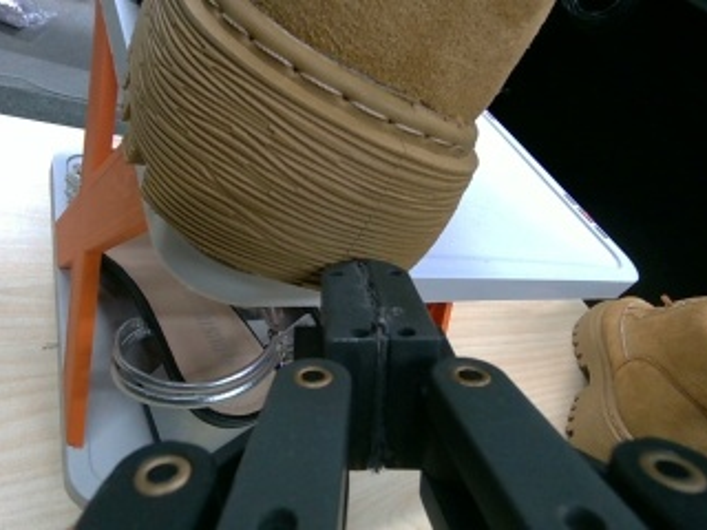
Comparing the surface at [195, 93] and the surface at [58, 281], the more distant object is the surface at [58, 281].
The distance from the camera to the surface at [202, 303] is twenty-five centimetres.
Between the surface at [407, 482] and the surface at [482, 184], the nearer to the camera turns out to be the surface at [482, 184].
